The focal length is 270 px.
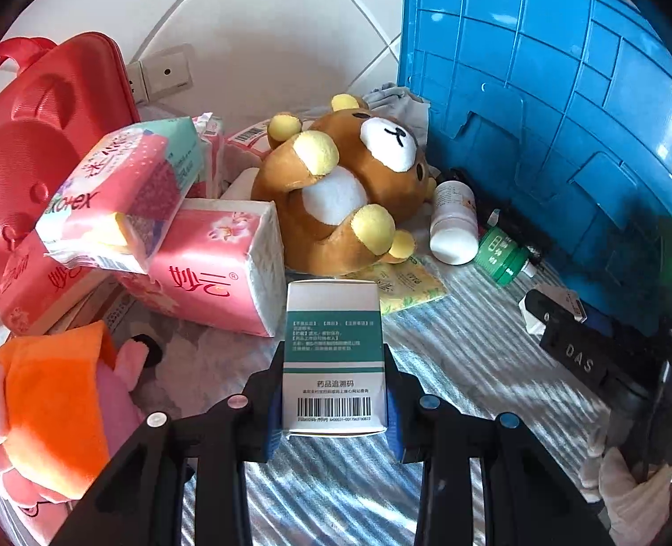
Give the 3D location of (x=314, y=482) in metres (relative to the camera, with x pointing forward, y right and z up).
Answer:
(0.126, -0.012, -0.124)

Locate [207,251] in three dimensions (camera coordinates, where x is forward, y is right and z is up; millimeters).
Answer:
(124, -63, 11)

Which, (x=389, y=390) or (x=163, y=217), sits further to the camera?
(x=163, y=217)

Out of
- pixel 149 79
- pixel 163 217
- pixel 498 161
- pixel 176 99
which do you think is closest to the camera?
pixel 163 217

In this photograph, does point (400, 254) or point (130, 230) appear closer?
point (130, 230)

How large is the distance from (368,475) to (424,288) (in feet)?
0.446

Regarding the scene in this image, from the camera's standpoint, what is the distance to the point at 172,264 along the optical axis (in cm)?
12.8

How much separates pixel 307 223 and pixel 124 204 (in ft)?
0.361

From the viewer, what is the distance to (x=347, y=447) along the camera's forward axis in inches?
5.55

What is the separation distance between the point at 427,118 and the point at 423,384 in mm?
268

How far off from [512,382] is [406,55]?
336 millimetres

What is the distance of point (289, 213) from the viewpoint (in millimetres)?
173

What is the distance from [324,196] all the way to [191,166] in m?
0.088

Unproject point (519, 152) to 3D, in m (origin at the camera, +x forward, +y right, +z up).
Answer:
(0.187, 0.165, 0.109)

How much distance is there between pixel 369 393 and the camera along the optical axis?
0.087m

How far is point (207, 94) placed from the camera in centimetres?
38.6

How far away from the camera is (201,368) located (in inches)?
6.52

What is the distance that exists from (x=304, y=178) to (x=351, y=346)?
0.102 meters

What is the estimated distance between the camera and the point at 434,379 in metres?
0.169

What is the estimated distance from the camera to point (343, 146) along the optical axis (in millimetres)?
187

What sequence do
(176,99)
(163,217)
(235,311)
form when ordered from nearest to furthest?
(163,217), (235,311), (176,99)

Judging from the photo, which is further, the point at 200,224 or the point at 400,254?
the point at 400,254

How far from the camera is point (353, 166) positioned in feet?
0.625
